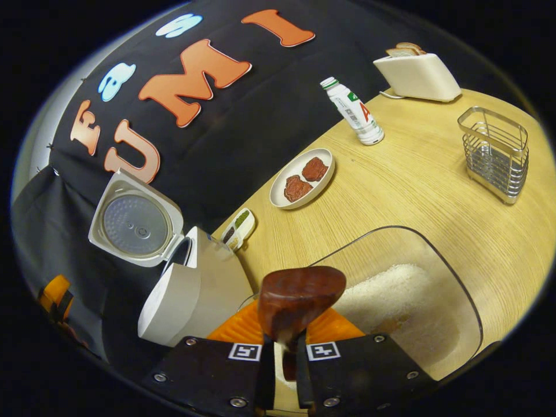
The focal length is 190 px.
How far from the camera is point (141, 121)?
0.508 meters

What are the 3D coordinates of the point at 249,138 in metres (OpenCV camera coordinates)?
(-0.109, -0.298, 0.647)

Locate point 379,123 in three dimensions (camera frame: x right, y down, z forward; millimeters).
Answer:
(268, -261, 395)

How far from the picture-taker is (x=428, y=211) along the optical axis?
193 mm

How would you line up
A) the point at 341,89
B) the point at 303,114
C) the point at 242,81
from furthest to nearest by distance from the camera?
the point at 303,114 → the point at 242,81 → the point at 341,89

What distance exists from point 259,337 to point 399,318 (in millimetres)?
163

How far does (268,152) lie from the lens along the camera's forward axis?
694mm

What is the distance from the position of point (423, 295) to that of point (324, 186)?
0.310 meters

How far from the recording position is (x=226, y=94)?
51.9cm

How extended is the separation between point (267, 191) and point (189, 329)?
531 millimetres

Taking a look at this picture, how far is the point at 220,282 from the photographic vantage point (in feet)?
0.836

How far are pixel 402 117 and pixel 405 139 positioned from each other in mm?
114

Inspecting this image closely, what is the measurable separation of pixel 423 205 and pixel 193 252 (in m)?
0.374

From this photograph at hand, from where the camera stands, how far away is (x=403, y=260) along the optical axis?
0.597ft

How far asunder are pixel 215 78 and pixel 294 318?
0.733 meters

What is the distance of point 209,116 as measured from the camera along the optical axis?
0.567 metres

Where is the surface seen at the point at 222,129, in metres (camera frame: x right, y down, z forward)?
(-0.206, -0.332, 0.609)

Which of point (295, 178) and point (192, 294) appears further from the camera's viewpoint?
point (295, 178)

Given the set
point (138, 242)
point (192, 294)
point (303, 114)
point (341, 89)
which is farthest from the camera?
point (303, 114)

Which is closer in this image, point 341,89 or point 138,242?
point 341,89

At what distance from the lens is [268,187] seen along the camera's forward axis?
65.9 cm

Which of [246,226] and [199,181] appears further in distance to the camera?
[199,181]

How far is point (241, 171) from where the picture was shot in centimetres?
73.8
